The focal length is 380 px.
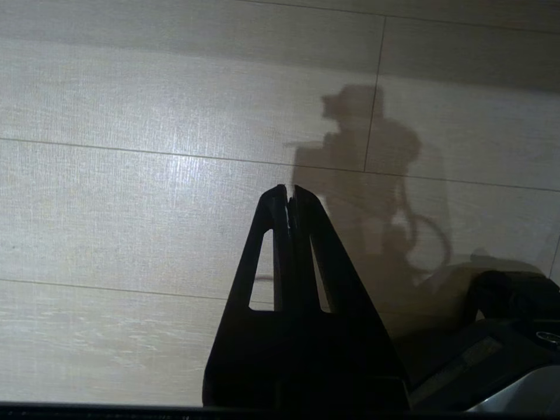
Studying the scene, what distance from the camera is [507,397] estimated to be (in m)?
0.306

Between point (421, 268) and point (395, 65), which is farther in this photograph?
point (421, 268)

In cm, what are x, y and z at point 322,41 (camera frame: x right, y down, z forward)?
(5.2, -21.1, 48.1)

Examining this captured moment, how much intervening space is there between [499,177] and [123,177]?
50.3cm

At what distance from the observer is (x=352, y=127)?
0.504 meters

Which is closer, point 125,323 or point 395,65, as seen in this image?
point 395,65

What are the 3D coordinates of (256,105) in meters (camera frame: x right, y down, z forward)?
(-0.031, -0.135, 0.490)

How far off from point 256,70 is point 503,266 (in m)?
0.435

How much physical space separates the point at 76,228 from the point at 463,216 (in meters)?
0.530

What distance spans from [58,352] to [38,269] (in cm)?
13.0

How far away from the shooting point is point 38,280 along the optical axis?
513mm

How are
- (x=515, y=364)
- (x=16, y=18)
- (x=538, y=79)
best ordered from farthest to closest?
(x=538, y=79), (x=16, y=18), (x=515, y=364)

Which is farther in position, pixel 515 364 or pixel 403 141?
pixel 403 141

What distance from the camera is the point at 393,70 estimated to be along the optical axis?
493mm

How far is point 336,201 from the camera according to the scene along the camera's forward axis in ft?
1.710

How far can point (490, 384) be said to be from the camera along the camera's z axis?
12.30 inches

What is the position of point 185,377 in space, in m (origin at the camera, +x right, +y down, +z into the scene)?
(-0.141, 0.251, 0.556)

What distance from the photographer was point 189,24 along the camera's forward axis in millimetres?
465

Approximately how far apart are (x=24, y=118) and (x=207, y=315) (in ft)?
1.180

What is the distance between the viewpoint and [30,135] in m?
0.475

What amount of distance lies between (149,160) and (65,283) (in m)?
0.215

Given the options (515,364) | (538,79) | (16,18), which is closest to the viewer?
(515,364)

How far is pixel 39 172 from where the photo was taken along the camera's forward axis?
0.485 meters
